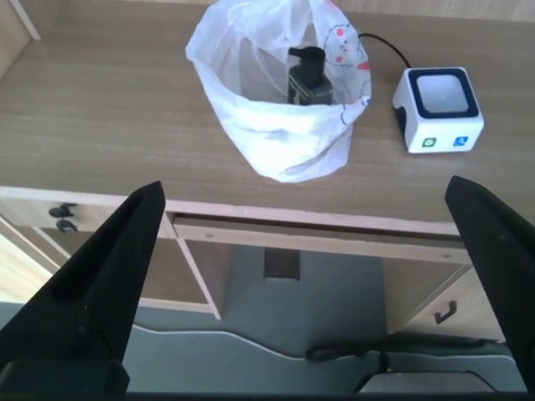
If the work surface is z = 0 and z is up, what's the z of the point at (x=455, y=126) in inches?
2.0 in
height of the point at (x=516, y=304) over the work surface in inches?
12.6 in
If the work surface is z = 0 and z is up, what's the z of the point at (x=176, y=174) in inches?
0.0 in
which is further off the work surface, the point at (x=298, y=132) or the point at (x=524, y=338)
The point at (x=524, y=338)
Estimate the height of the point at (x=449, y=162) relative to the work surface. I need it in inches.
0.0 in
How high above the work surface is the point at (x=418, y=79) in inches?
2.6 in
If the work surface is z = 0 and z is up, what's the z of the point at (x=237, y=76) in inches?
0.7 in
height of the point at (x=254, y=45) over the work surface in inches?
1.0 in
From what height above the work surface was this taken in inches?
16.2 in
